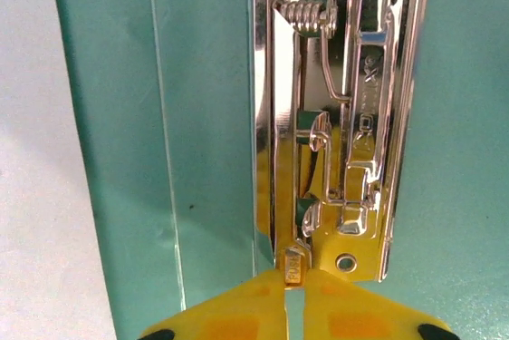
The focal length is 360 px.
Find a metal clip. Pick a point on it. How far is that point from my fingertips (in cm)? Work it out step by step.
Where the fingertips would meet: pixel (296, 289), depth ≈ 9.4 cm
Metal clip: pixel (339, 7), depth ≈ 7.2 cm
Forward = object depth − fingertip depth = 7.2 − 9.4 = -2.2 cm
Right of the fingertips ≈ 0.8 cm
Down from the fingertips ≈ -6.5 cm
Distance = √(forward² + right² + down²) = √((-2.2)² + 0.8² + (-6.5)²) = 6.9 cm
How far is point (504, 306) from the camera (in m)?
0.101
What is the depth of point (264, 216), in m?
0.089
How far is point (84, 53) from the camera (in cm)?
7.7
